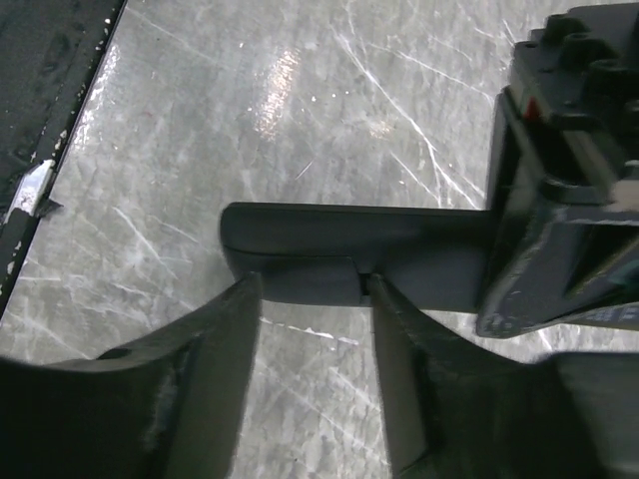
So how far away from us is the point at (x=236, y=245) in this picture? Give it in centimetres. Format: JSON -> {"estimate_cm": 15.6}
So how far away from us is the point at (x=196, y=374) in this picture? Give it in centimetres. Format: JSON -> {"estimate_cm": 8.0}
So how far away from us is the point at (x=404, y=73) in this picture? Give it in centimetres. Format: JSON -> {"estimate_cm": 29.1}
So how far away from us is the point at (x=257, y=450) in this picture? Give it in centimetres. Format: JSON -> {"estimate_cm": 26.5}
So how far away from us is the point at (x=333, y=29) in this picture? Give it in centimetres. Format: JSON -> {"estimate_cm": 26.4}
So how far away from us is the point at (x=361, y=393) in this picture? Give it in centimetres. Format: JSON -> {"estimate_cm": 29.8}
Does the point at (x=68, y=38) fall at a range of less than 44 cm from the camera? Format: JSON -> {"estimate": true}
